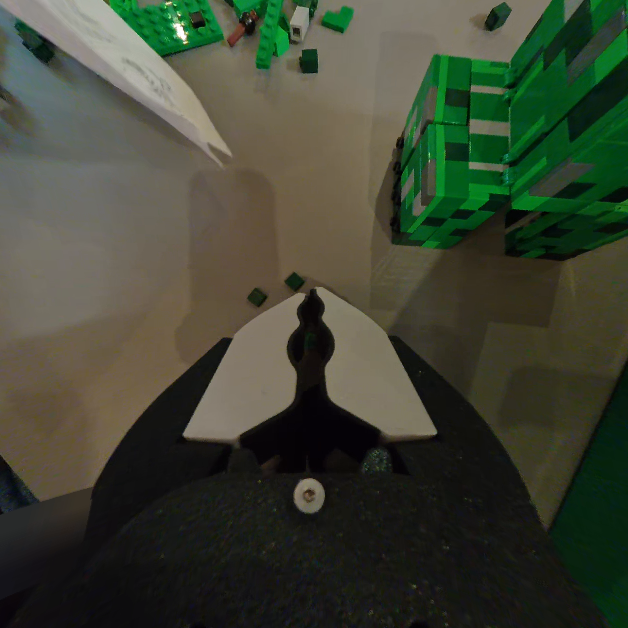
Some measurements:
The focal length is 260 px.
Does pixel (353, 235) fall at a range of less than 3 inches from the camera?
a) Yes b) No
b)
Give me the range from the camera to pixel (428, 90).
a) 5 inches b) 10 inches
a)
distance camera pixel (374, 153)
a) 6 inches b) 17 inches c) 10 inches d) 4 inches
a)
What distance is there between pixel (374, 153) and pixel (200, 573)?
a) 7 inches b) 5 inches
a)
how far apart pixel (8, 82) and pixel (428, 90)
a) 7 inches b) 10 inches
b)
